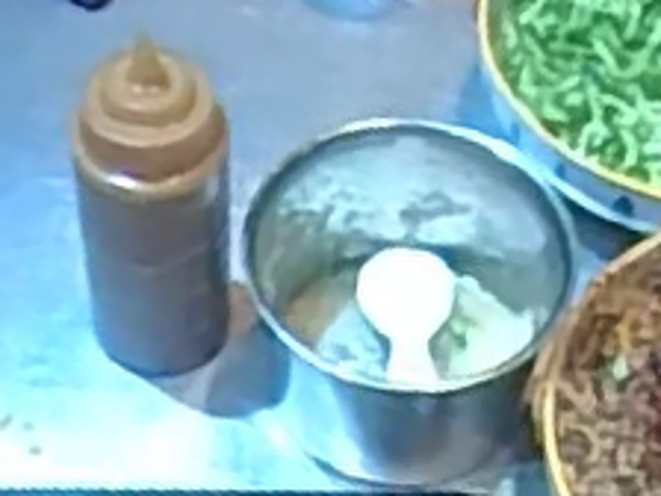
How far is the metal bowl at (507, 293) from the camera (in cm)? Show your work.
Edges: (408, 118), (408, 488)
Physical size ≈ 16.7 cm
Size in the image = 488 − 118 = 370 px
Focal length ≈ 1680 px
Distance = focal length × physical size / size in the image = 1680 × 16.7 / 370 = 75.8 cm
